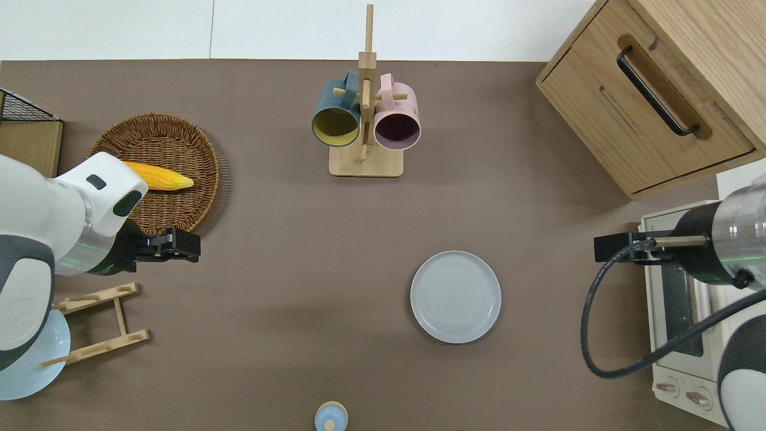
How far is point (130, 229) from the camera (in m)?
0.469
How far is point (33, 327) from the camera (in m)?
0.328
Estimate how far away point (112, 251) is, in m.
0.440
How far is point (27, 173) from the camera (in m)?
0.336
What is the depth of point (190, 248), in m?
0.529
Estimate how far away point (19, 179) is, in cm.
32.5
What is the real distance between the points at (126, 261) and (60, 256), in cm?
9.2
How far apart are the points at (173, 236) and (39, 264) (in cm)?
17.4
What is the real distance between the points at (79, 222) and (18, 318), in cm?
9.8
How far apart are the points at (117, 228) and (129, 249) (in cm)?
4.9
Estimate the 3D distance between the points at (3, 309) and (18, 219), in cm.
6.9
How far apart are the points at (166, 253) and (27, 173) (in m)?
0.213
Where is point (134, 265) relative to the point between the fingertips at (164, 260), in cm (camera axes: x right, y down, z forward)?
-4.3, 0.7, -0.2
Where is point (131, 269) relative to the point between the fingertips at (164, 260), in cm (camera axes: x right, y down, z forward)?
-4.2, 1.2, -1.0
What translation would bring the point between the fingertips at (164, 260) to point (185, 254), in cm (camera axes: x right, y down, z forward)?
5.2, -1.4, -4.8
